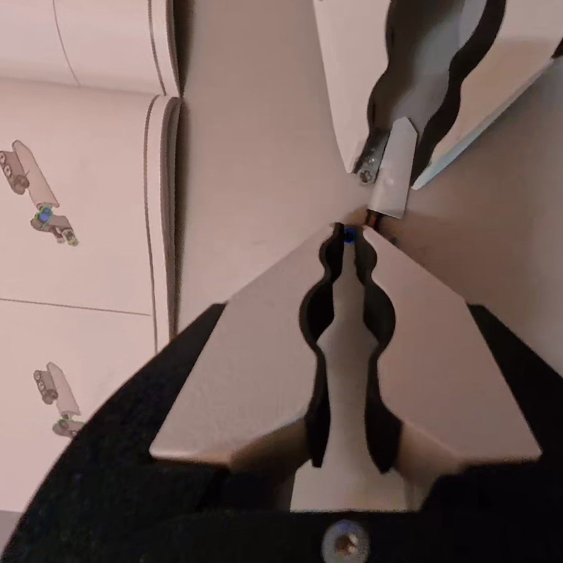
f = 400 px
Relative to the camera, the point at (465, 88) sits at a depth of 114 mm.
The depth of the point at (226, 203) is 177 mm.
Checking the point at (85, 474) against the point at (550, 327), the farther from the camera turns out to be the point at (550, 327).
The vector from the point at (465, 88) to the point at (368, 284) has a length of 70 mm.
